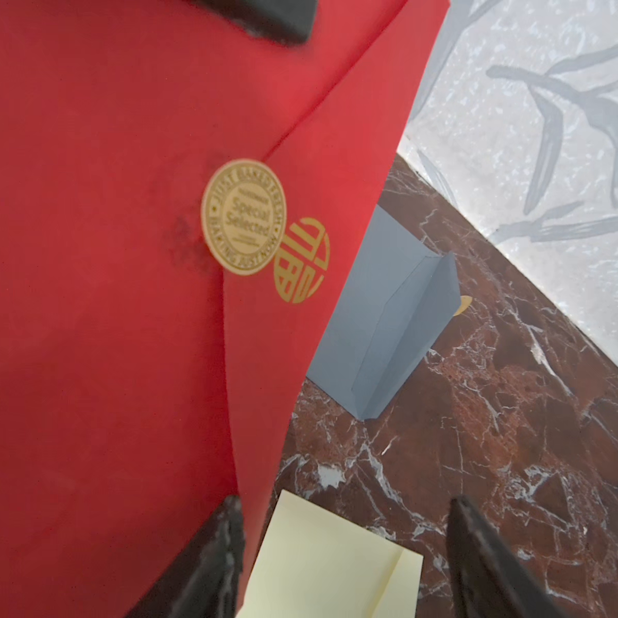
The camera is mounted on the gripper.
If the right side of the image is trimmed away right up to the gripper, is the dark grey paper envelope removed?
Yes
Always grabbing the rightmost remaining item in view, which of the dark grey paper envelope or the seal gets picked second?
The seal
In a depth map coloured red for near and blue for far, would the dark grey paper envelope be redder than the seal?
No
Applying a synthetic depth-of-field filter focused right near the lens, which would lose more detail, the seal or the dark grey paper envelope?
The dark grey paper envelope
